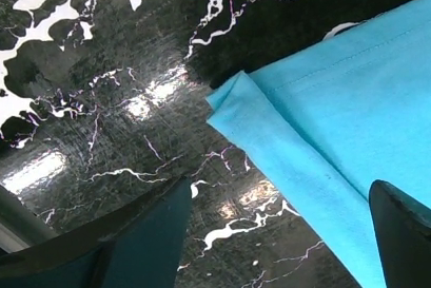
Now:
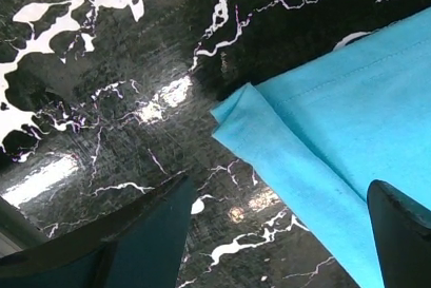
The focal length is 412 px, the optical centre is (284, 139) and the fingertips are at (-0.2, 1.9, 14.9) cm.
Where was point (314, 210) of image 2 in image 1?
[304, 195]
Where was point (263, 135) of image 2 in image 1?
[256, 121]
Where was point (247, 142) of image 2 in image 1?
[240, 128]
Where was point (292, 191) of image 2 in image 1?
[283, 176]
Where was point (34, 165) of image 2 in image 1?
[31, 151]
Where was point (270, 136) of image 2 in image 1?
[262, 122]
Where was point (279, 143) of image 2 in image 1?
[271, 129]
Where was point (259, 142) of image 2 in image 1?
[252, 128]
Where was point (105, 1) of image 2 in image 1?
out of view
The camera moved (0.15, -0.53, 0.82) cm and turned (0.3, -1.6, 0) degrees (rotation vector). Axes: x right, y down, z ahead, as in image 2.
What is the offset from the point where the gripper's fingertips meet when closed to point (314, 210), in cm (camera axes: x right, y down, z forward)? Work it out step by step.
Same point in image 1: (304, 195)
Lens distortion: small
With the camera's turn undone = (304, 195) rotated by (-0.3, 1.6, 0) degrees = (316, 197)
Parallax in y = 197 - 210 = -13 px
Pixels from centre = 197 - 139 = 58 px
Depth = (focal length * move down - pixels from centre * move ahead) / parallax = (412 * (-0.53) - 58 * 0.82) / (-13) = (-218.36 - 47.56) / (-13) = -265.92 / (-13) = 20.5 cm
Right of the camera = (x - centre x) * depth / focal length = (314 - 284) * 20.5 / 412 = 1.5 cm
Down from the camera = (y - centre y) * depth / focal length = (210 - 139) * 20.5 / 412 = 3.5 cm
Offset = (right, down, depth) - fingertips = (1.5, 3.5, 20.5) - (-0.2, 1.9, 14.9) = (1.7, 1.6, 5.6) cm
Is that point where the fingertips would close? no
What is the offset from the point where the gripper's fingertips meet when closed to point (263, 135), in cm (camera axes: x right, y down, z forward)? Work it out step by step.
Same point in image 1: (256, 121)
Lens distortion: small
With the camera's turn undone = (256, 121) rotated by (-0.3, 1.6, 0) degrees = (268, 123)
Parallax in y = 123 - 135 = -12 px
Pixels from centre = 123 - 139 = -16 px
Depth = (focal length * move down - pixels from centre * move ahead) / parallax = (412 * (-0.53) - (-16) * 0.82) / (-12) = (-218.36 - (-13.12)) / (-12) = -205.24 / (-12) = 17.1 cm
Right of the camera = (x - centre x) * depth / focal length = (263 - 284) * 17.1 / 412 = -0.9 cm
Down from the camera = (y - centre y) * depth / focal length = (135 - 139) * 17.1 / 412 = -0.2 cm
Offset = (right, down, depth) - fingertips = (-0.9, -0.2, 17.1) - (-0.2, 1.9, 14.9) = (-0.7, -2.1, 2.2) cm
Is that point where the fingertips would close? no
